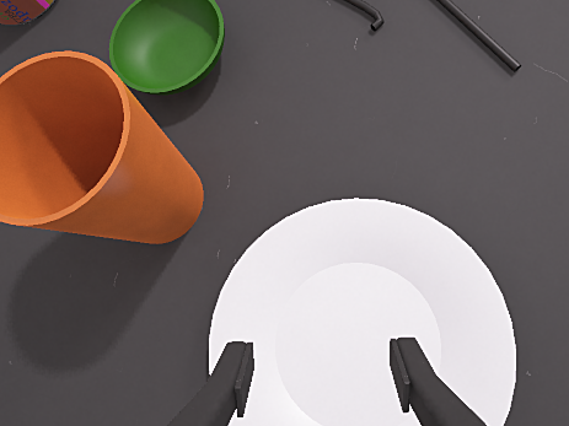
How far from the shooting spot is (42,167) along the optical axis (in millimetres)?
266

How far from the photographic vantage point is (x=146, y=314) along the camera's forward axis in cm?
29.9

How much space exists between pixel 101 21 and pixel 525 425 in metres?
0.412

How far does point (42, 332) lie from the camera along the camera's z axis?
31.5cm

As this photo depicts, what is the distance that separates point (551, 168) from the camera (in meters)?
0.258

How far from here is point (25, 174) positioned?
0.836ft

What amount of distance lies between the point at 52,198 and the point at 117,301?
0.082 meters

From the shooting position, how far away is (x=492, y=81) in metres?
0.282

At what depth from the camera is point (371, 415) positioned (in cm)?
24.5

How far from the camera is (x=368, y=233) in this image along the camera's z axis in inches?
10.45

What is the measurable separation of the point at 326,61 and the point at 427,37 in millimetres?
71

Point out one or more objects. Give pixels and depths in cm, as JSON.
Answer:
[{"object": "plate", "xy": [342, 327], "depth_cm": 26.2}, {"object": "cup", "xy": [69, 149], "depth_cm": 27.9}, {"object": "bowl", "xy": [167, 41], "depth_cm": 35.0}]

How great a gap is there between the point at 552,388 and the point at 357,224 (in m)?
0.140

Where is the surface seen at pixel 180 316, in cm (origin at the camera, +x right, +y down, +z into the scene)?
(-6.6, 6.7, 29.3)

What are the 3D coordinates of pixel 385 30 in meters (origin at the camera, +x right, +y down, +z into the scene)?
(0.071, -0.128, 0.311)
